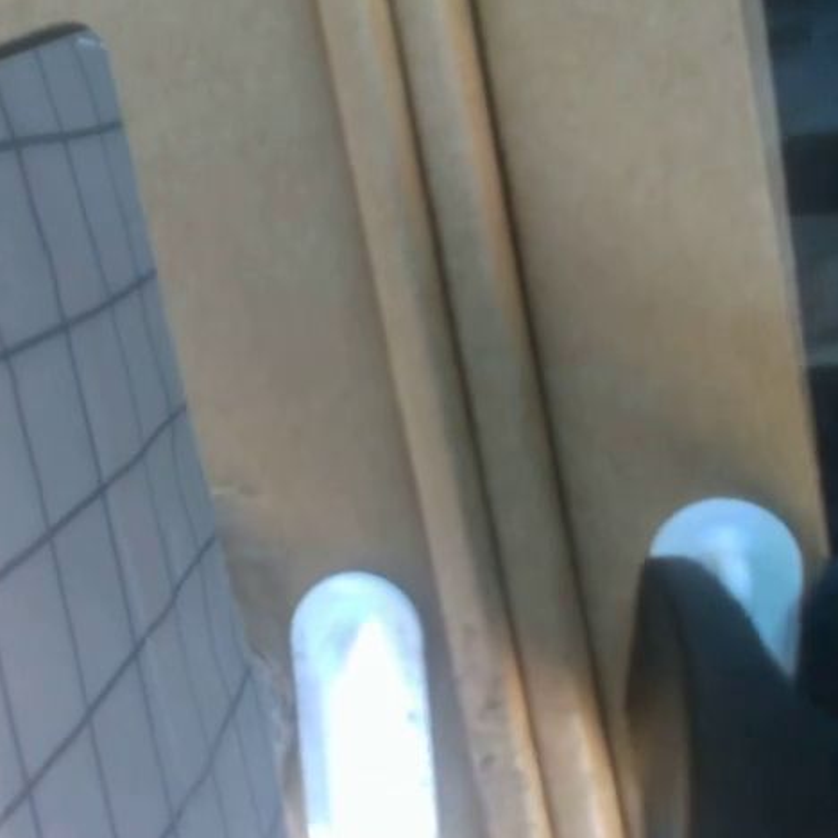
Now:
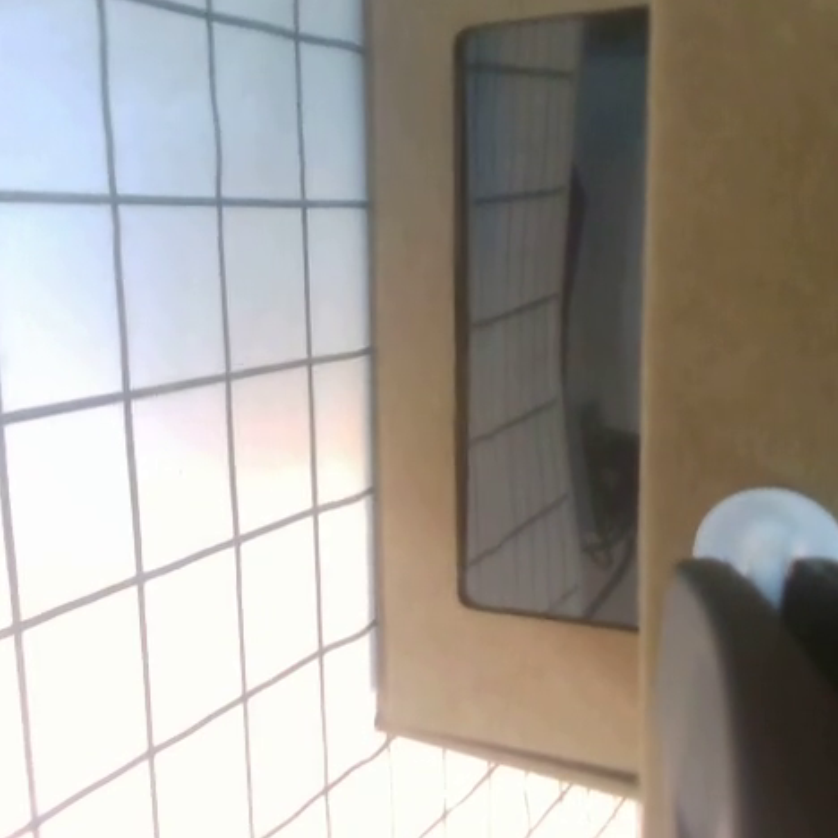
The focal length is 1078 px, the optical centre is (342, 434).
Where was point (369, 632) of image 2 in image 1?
out of view
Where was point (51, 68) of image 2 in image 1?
out of view
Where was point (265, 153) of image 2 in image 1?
out of view
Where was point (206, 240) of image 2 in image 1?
out of view
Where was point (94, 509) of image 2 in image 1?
out of view
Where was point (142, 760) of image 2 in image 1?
out of view
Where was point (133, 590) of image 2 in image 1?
out of view
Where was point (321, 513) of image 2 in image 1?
out of view
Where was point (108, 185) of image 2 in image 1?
out of view
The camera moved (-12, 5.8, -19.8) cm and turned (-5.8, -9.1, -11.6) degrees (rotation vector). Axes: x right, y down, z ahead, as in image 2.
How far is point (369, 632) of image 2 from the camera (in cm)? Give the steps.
In image 1: out of view, so can't triangulate
Depth: about 40.5 cm
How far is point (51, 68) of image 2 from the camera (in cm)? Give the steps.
In image 1: out of view, so can't triangulate
Depth: about 26.6 cm
